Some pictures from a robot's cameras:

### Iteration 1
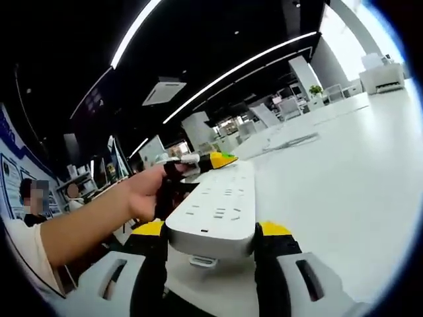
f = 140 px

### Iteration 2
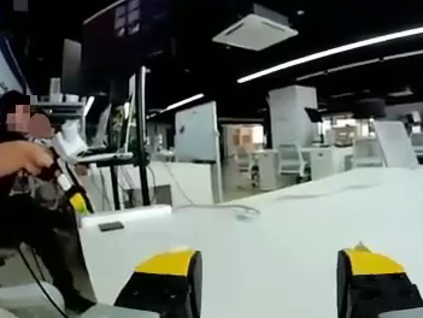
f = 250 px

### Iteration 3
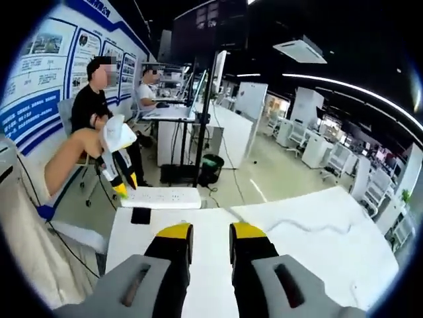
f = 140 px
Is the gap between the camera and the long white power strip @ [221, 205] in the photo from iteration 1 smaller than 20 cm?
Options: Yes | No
Yes
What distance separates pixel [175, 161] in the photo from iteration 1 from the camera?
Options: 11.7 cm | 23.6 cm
23.6 cm
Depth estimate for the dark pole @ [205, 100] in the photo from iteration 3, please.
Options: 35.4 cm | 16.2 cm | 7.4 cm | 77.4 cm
77.4 cm
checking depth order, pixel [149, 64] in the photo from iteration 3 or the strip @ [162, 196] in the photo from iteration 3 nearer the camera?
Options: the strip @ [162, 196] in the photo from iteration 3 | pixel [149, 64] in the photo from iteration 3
the strip @ [162, 196] in the photo from iteration 3
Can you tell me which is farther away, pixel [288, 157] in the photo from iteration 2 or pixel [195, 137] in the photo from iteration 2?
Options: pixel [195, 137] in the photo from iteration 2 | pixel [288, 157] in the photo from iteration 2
pixel [288, 157] in the photo from iteration 2
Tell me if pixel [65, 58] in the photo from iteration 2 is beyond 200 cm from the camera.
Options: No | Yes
No
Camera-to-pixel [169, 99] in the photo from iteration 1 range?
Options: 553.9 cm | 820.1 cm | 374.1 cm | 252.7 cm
374.1 cm
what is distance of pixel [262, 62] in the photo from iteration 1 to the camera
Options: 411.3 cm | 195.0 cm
411.3 cm
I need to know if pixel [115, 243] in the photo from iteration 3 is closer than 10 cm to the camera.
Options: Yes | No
No
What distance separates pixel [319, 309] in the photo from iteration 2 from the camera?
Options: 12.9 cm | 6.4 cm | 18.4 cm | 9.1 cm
18.4 cm
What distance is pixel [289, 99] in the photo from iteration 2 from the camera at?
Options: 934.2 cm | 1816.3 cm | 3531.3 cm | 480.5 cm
480.5 cm
